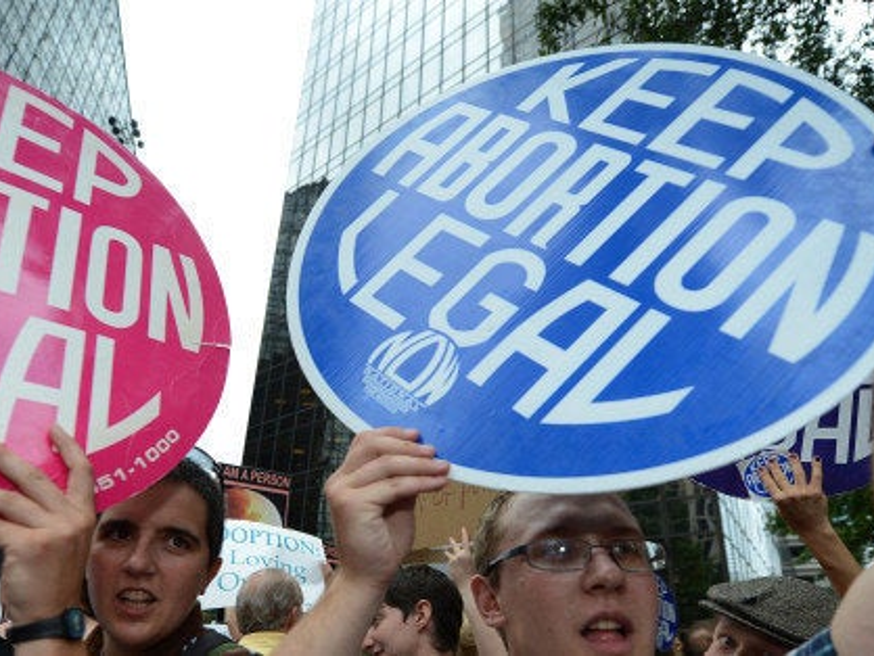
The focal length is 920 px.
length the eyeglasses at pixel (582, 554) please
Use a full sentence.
The overall length of the eyeglasses at pixel (582, 554) works out to 16.6cm.
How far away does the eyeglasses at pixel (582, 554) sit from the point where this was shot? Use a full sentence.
Judging by eye, the eyeglasses at pixel (582, 554) are 86.1cm from the camera.
